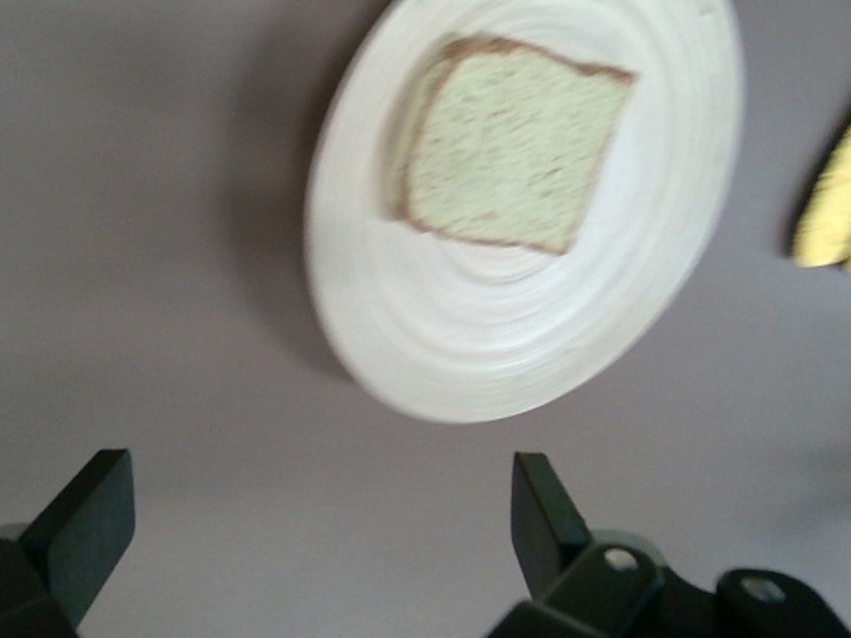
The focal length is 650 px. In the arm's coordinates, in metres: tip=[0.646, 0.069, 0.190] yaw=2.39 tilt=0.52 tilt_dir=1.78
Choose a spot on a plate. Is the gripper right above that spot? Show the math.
Plate: pixel (657, 223)
Going straight down, the gripper lands at: (181, 249)
Error right in the image ≈ 0.322 m
Error up in the image ≈ -0.037 m (as if seen from straight overhead; perspective puts the point's pixel above the landing spot)
Image right, in the arm's axes = (cos(yaw), sin(yaw)) = (cos(2.39), sin(2.39)) = (-0.731, 0.683)
Image up, in the arm's axes = (-sin(yaw), cos(yaw)) = (-0.683, -0.731)
Move = error right × image right + error up × image up = 0.322 × (-0.731, 0.683) + (-0.037) × (-0.683, -0.731) = (-0.210, 0.247) m
Goal = tip + move = (0.646, 0.069) + (-0.210, 0.247) = (0.436, 0.316) m
Length of the move = √((-0.210)² + 0.247²) = 0.324 m
Lined up (within 0.02 m)? 0.324 ≥ 0.02, so no
